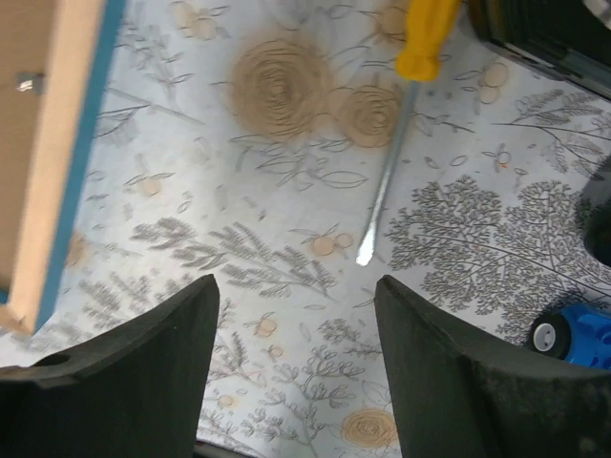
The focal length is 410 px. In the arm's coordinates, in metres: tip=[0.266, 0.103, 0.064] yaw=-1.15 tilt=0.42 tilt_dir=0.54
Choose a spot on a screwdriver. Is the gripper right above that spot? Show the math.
Screwdriver: pixel (432, 33)
Going straight down, the gripper lands at: (303, 217)
Error right in the image: about 0.048 m
Error up in the image: about 0.081 m
Image right, in the arm's axes = (cos(yaw), sin(yaw)) = (cos(-1.15), sin(-1.15)) = (0.408, -0.913)
Image up, in the arm's axes = (-sin(yaw), cos(yaw)) = (0.913, 0.408)
Move = error right * image right + error up * image up = 0.048 * (0.408, -0.913) + 0.081 * (0.913, 0.408) = (0.094, -0.011) m
Goal = tip + move = (0.266, 0.103) + (0.094, -0.011) = (0.360, 0.092) m
Distance to move = sqrt(0.094^2 + (-0.011)^2) = 0.095 m
Lined up (within 0.02 m)? 0.095 >= 0.02, so no
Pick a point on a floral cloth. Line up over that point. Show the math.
Floral cloth: pixel (250, 112)
Going straight down, the gripper lands at: (303, 217)
Error right in the image: about -0.023 m
Error up in the image: about 0.050 m
Image right, in the arm's axes = (cos(yaw), sin(yaw)) = (cos(-1.15), sin(-1.15)) = (0.408, -0.913)
Image up, in the arm's axes = (-sin(yaw), cos(yaw)) = (0.913, 0.408)
Move = error right * image right + error up * image up = -0.023 * (0.408, -0.913) + 0.050 * (0.913, 0.408) = (0.036, 0.041) m
Goal = tip + move = (0.266, 0.103) + (0.036, 0.041) = (0.302, 0.144) m
Distance to move = sqrt(0.036^2 + 0.041^2) = 0.055 m
Lined up before the move (within 0.02 m)? 0.055 >= 0.02, so no
